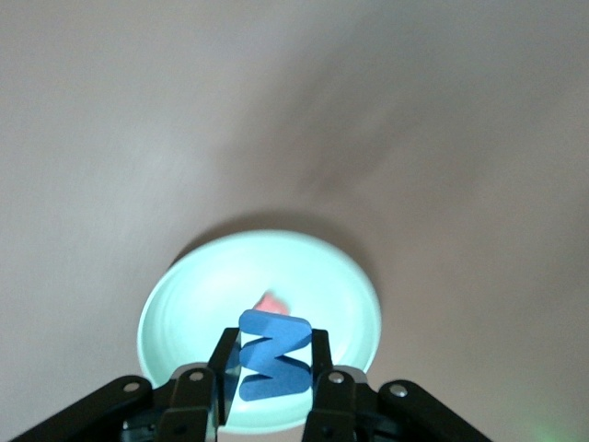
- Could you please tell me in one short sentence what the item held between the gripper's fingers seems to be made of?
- It seems to be made of foam.
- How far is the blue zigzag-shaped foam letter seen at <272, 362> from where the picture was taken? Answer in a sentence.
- Seen from the camera, the blue zigzag-shaped foam letter seen at <272, 362> lies at a depth of 5.6 in.
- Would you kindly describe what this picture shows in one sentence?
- A black robotic gripper holds a blue zigzag-shaped piece above a round, pale mint-green dish with a pinkish-red object in it, all on a plain greyish surface.
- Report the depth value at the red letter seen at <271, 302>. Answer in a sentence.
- The red letter seen at <271, 302> is at a depth of 11.9 in.
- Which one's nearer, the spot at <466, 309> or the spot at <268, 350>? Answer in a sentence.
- Between the spot at <466, 309> and the spot at <268, 350>, the one that comes first in depth is the spot at <268, 350>.
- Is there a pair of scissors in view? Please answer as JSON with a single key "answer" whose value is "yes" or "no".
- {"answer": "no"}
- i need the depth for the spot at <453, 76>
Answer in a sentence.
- The camera sees the spot at <453, 76> at a depth of 10.4 in.
